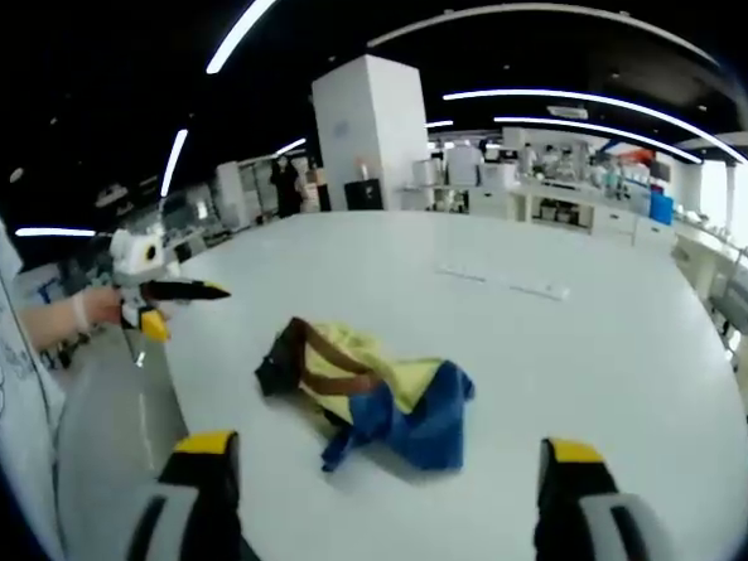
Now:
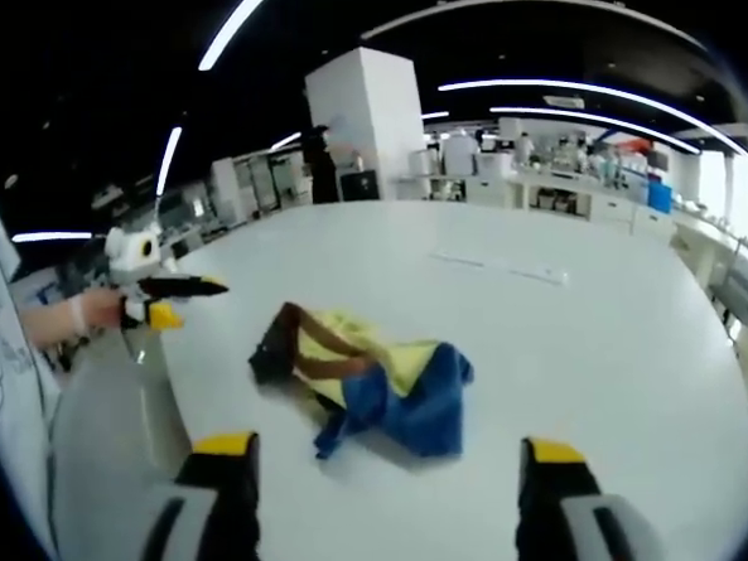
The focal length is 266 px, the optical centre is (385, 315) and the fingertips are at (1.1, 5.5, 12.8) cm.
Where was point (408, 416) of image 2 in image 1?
[412, 432]
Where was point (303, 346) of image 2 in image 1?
[310, 362]
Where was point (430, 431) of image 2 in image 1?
[433, 446]
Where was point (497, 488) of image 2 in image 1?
[499, 499]
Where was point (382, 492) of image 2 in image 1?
[386, 503]
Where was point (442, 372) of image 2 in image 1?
[444, 390]
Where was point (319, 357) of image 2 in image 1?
[327, 374]
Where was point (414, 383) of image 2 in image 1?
[418, 401]
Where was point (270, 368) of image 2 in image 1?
[276, 380]
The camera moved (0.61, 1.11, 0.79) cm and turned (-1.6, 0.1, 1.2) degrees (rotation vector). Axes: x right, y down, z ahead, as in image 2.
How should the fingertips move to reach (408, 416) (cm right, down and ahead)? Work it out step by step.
Match in image 1: (412, 432)
Lens distortion: small
Without the rotation = (412, 432) rotated by (1.6, -0.1, -1.2) degrees = (414, 423)
Parallax in y = 423 - 416 = 7 px, too small to triangulate
Depth ~ 21.2 cm
Right of the camera ~ 1.9 cm
Down from the camera ~ 8.5 cm
Offset = (right, down, depth) - fingertips = (1.9, 8.5, 21.2) - (1.1, 5.5, 12.8) = (0.8, 3.0, 8.4) cm
Between the fingers? no
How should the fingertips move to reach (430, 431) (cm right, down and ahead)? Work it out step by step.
Match in image 1: (433, 446)
Lens distortion: small
Without the rotation = (433, 446) rotated by (1.6, -0.1, -1.2) degrees = (435, 436)
Parallax in x = 435 - 430 = 5 px, too small to triangulate
Depth ~ 20.7 cm
Right of the camera ~ 3.8 cm
Down from the camera ~ 9.8 cm
Offset = (right, down, depth) - fingertips = (3.8, 9.8, 20.7) - (1.1, 5.5, 12.8) = (2.7, 4.3, 7.9) cm
Between the fingers? no
